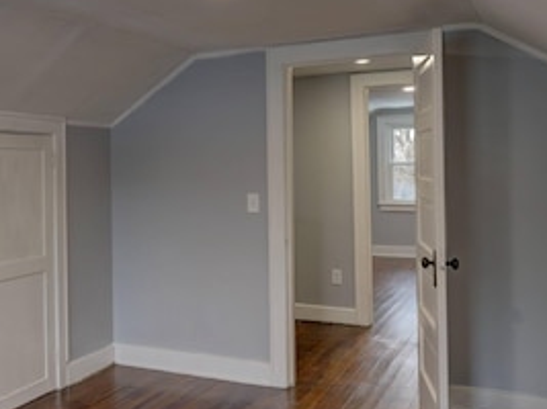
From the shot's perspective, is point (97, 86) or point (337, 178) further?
point (337, 178)

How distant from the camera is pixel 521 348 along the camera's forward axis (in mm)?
4118

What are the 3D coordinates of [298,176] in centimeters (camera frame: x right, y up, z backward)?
(19, 25, -650)

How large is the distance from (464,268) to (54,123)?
2.47m

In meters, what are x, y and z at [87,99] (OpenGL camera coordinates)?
(-1.14, 0.65, -4.25)

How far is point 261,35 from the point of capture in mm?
4015

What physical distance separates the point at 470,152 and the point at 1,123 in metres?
2.55

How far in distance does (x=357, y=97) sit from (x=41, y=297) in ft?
10.9

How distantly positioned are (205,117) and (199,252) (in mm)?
880

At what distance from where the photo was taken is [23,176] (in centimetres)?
401

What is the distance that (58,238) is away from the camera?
4.31m

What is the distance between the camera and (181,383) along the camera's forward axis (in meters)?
4.57

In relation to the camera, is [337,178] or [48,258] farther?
[337,178]

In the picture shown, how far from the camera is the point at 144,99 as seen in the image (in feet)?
15.4

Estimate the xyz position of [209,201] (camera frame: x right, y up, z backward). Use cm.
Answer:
(-42, 2, -465)

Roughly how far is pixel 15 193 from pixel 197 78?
1.41 metres

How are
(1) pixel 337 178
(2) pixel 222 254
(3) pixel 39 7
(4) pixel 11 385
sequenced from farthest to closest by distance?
1. (1) pixel 337 178
2. (2) pixel 222 254
3. (4) pixel 11 385
4. (3) pixel 39 7

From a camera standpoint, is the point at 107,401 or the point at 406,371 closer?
the point at 107,401

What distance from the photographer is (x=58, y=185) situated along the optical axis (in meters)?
4.29

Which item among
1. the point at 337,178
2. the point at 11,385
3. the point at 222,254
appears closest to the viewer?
the point at 11,385

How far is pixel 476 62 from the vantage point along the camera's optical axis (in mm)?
4072

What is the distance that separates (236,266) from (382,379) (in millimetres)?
1159

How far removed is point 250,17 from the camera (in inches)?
138
